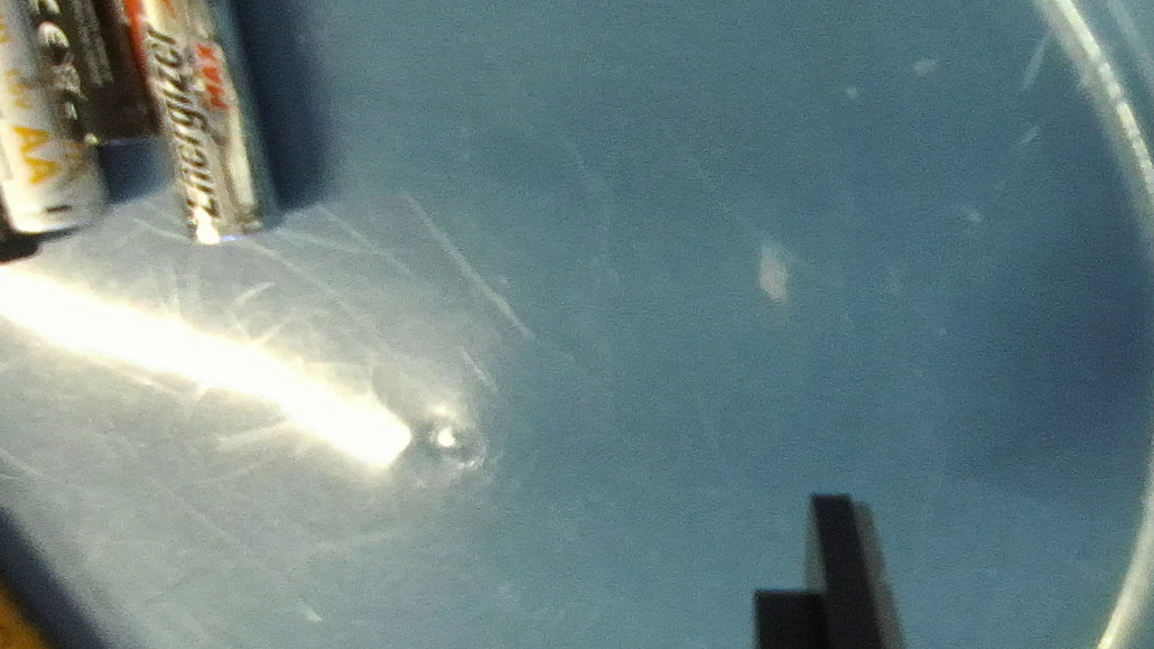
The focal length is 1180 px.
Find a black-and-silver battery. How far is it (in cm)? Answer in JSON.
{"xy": [106, 100], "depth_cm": 17.9}
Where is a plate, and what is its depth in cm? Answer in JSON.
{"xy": [787, 192], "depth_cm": 17.0}
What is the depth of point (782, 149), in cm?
16.8
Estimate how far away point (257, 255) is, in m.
0.189
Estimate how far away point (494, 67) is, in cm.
17.0
